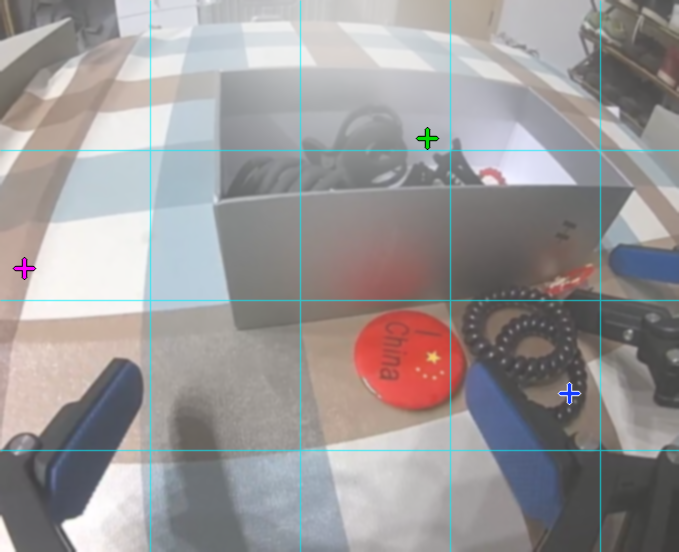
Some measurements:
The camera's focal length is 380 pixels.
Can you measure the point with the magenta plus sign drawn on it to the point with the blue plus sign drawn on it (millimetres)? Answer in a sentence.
It comes to 261 millimeters.
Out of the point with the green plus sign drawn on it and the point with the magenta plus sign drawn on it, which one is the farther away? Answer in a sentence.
The point with the green plus sign drawn on it.
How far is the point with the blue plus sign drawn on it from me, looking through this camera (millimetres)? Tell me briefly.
Roughly 136 millimeters.
